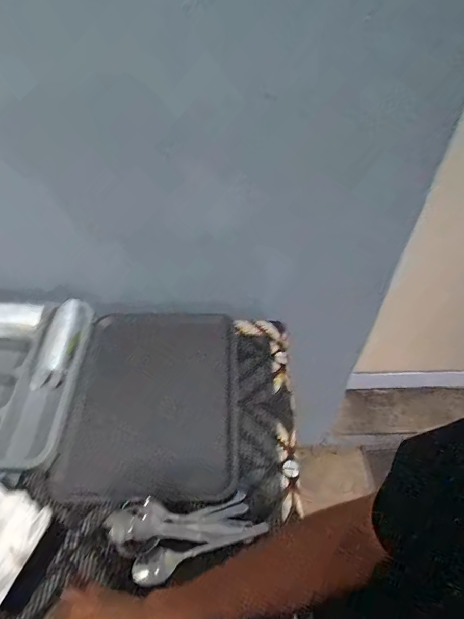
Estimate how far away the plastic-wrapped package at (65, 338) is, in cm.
70.9
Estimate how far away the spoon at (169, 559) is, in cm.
54.0
